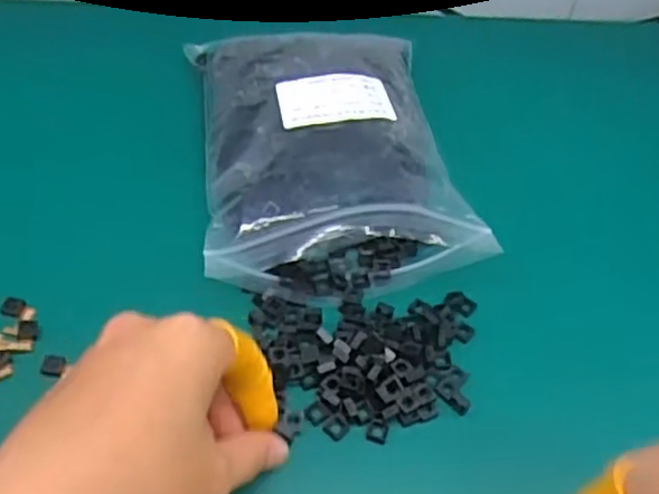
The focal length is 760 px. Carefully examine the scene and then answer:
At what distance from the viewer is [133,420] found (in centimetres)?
23.2

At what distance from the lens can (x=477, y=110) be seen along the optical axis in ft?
1.719

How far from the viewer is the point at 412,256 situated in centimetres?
38.5

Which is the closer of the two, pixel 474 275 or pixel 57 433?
pixel 57 433

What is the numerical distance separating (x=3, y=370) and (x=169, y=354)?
4.95 inches

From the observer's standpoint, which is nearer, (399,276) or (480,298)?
(399,276)

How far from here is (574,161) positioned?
494mm

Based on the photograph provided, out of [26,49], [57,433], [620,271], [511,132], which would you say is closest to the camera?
[57,433]

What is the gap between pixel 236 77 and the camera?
16.78 inches

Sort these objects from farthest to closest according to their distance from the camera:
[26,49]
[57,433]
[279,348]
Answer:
[26,49], [279,348], [57,433]

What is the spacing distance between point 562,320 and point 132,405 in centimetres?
27.0

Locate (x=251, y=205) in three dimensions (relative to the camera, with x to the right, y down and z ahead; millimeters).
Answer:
(-40, -22, 389)

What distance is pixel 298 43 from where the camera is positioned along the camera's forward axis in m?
0.449

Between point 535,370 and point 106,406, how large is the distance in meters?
0.250

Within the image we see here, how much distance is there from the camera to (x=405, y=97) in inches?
17.13

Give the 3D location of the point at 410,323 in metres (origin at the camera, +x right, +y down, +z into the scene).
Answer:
(0.038, 0.037, 0.360)

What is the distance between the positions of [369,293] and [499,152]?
0.191 metres

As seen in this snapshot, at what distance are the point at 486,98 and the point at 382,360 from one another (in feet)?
0.853

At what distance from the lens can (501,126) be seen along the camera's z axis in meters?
0.520

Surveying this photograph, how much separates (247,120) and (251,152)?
0.020 metres

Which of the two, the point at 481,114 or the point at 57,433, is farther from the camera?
the point at 481,114

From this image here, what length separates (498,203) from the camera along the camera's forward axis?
1.573 ft

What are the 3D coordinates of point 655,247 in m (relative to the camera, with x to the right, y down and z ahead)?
(0.189, 0.000, 0.437)
